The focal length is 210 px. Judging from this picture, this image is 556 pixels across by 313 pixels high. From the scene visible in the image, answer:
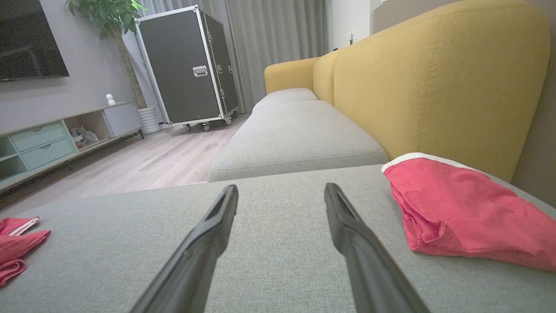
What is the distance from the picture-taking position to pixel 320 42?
3.182m

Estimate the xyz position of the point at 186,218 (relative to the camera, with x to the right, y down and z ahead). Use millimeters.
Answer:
(-142, 68, 332)

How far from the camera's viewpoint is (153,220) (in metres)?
0.339

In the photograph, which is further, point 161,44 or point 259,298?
point 161,44

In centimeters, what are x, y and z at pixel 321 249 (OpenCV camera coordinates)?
(4.9, 8.6, 24.3)

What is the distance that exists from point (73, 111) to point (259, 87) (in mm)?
2393

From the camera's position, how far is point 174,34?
2.237 m

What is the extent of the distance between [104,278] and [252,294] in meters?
0.184

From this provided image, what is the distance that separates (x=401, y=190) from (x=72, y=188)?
217.2 cm

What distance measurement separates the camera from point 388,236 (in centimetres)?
24.9

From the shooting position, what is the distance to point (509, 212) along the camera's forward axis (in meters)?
0.227

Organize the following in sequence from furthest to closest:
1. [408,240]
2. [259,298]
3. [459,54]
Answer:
1. [459,54]
2. [408,240]
3. [259,298]

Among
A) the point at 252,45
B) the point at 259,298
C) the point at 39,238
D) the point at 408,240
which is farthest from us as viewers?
the point at 252,45

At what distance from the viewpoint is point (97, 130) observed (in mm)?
2313

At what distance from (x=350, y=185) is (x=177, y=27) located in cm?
268.7

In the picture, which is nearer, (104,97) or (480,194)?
(480,194)

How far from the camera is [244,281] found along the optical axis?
218 millimetres

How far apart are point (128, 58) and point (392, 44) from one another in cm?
338.2

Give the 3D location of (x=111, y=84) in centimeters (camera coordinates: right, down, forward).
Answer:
(-219.9, -118.4, 276.4)

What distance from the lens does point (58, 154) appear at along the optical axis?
5.813 feet

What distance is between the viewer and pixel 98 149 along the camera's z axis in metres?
2.657

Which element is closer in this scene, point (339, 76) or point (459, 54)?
point (459, 54)

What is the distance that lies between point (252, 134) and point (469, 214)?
695mm
